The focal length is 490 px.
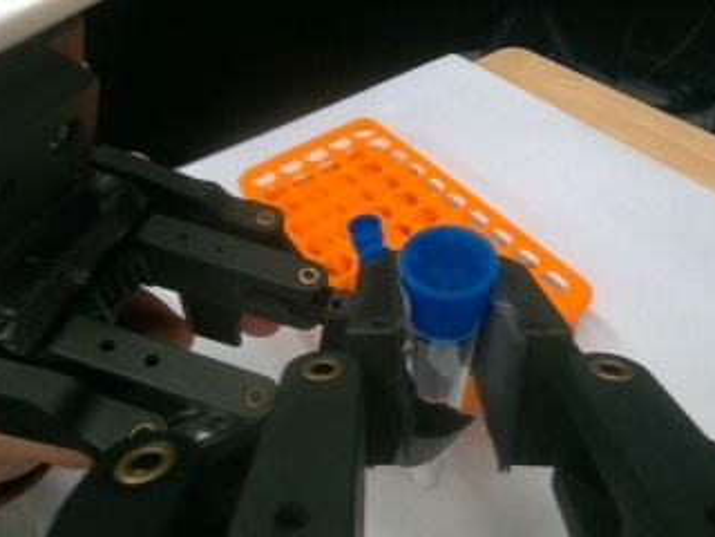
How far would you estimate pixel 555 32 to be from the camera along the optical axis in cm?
137.5

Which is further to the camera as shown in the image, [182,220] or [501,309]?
[182,220]

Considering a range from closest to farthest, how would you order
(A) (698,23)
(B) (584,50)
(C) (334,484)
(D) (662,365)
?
(C) (334,484) → (D) (662,365) → (A) (698,23) → (B) (584,50)

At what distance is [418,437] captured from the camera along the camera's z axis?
0.087 m

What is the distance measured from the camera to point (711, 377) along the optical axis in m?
0.266

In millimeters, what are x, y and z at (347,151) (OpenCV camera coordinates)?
(-7, -92, 381)

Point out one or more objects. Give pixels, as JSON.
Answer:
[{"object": "blue cap", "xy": [447, 278]}, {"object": "orange rack", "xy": [499, 238]}]

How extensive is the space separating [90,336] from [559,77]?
1.853ft

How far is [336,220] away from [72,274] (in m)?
0.223

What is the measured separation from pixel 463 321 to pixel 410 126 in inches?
16.52

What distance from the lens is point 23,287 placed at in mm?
110

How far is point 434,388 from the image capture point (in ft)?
0.346

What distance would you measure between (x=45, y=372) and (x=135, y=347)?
0.016 m

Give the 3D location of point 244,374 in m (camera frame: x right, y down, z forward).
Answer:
(-0.024, 0.023, 0.108)

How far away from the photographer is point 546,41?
141.0 cm

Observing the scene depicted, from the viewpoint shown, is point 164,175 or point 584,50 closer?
point 164,175

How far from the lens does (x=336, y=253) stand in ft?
1.013

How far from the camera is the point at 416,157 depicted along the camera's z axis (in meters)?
0.360
